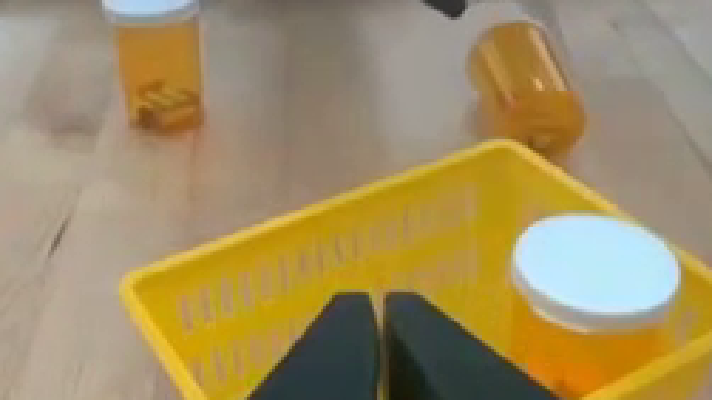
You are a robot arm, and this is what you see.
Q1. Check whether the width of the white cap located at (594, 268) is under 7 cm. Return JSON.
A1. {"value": true}

